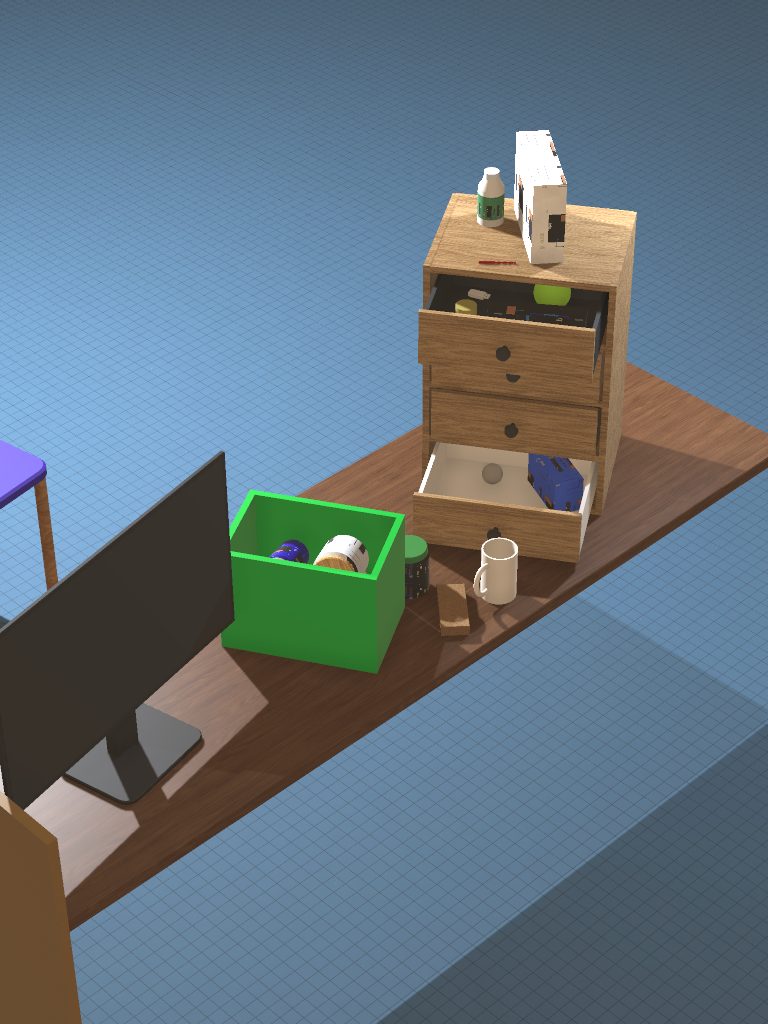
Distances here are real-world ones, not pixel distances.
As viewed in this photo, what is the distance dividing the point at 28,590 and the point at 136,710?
1.389 meters

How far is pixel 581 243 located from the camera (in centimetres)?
427.5

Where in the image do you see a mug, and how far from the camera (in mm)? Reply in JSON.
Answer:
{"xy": [497, 571], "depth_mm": 4200}

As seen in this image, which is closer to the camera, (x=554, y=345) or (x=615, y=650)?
(x=554, y=345)

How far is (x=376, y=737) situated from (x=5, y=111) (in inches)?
127.71

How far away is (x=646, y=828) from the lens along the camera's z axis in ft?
15.338

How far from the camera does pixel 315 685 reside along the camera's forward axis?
160.09 inches

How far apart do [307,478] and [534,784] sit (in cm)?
122.8

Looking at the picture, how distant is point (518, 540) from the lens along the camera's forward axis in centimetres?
432.3

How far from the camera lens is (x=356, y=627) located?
403.7 cm

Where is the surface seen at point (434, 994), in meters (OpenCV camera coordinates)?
(0.098, 0.934, 4.321)

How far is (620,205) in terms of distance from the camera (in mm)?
6783

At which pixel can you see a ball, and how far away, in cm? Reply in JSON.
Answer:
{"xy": [492, 473], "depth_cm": 450.0}

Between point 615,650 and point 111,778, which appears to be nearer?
point 111,778

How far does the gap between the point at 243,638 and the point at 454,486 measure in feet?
2.073

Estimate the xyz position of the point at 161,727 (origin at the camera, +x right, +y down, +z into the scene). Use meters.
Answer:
(-0.395, 0.383, 3.964)

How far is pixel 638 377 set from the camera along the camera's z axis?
15.964 feet

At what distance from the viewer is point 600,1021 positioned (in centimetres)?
426.5

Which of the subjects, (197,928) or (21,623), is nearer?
(21,623)
